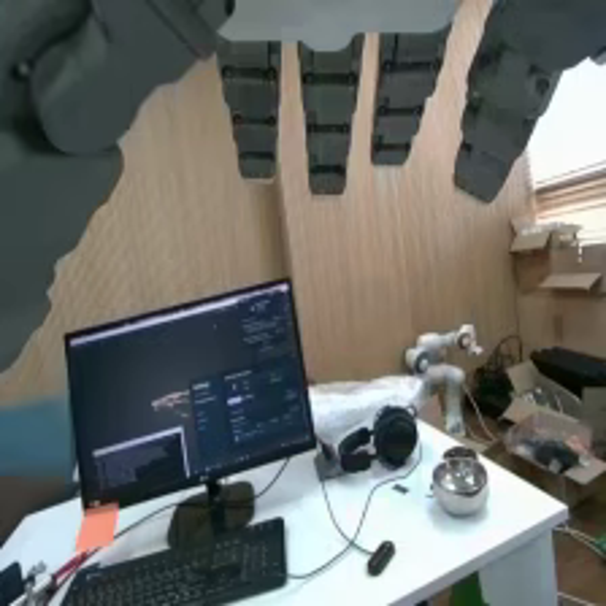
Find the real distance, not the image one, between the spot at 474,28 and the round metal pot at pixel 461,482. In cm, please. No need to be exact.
About 327 cm, straight-line.
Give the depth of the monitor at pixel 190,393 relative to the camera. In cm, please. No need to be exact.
The depth is 87 cm.
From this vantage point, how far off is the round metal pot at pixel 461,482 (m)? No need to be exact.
It's roughly 0.75 m from the lens.
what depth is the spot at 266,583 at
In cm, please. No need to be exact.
66 cm from the camera.
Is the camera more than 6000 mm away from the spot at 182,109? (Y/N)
N
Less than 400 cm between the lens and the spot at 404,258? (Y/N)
Y
